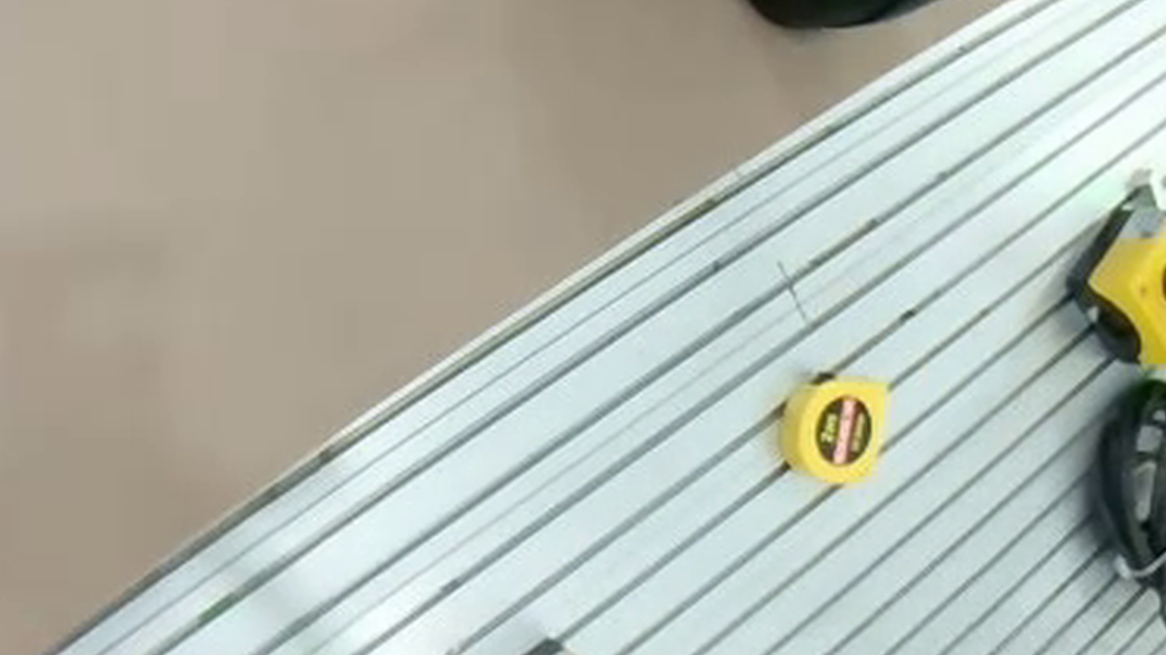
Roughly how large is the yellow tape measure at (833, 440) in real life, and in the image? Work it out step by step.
Actual size ≈ 5.9 cm
Edges: (833, 377), (833, 484)
Size in pixels = 484 − 377 = 107 px
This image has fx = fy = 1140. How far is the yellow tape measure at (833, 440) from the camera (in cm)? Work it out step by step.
Depth = focal length × actual size ÷ size in pixels = 1140 × 5.9 ÷ 107 = 62.9 cm
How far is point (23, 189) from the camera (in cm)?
31.9
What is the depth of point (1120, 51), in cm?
70.0
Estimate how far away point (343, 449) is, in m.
0.526
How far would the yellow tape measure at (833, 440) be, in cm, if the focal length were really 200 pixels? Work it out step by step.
Depth = focal length × actual size ÷ size in pixels = 200 × 5.9 ÷ 107 = 11.0 cm
